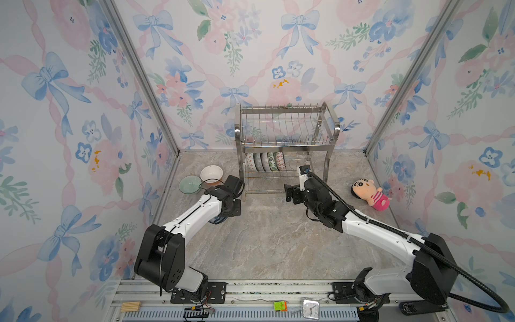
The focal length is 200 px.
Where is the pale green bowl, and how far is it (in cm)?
(189, 183), 102.8 cm
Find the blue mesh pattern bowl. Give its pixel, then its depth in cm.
(280, 161), 102.4 cm
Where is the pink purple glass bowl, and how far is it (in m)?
(265, 164), 1.023 m
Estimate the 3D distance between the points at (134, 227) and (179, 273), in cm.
53.4
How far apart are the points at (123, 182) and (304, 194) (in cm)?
69.4
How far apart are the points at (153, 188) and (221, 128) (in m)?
0.480
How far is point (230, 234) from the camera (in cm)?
90.0
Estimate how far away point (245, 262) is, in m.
0.828
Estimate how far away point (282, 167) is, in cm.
103.5
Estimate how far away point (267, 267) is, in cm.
81.6
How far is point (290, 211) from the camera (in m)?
0.979
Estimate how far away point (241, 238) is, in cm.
88.8
